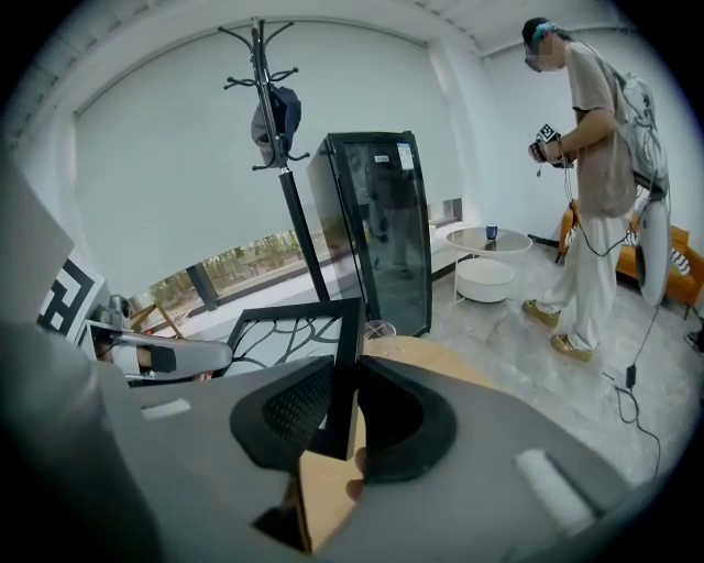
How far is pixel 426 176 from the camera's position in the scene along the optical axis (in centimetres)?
119.4

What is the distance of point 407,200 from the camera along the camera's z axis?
596 millimetres

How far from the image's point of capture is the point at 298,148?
2.687 feet

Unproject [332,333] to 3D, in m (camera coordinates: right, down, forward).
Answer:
(-0.013, 0.046, 0.123)

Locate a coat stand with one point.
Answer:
(271, 121)

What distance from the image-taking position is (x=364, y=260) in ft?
1.942

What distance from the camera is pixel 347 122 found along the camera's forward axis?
2.801 ft

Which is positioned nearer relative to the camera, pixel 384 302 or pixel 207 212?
pixel 384 302

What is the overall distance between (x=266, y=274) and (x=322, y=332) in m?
1.161

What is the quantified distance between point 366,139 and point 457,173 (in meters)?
1.406

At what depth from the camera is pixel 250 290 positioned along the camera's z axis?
1.072m

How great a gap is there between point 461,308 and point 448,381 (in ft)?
3.858

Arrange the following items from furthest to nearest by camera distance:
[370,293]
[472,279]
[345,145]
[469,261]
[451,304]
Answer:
[469,261] > [451,304] > [472,279] > [370,293] > [345,145]

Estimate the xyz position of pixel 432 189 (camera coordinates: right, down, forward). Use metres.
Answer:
(0.721, -0.724, 1.261)

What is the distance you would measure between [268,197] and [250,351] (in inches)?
39.18

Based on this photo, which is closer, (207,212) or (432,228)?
(207,212)

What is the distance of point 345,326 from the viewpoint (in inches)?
4.84

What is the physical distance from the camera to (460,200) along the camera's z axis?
1.477 m
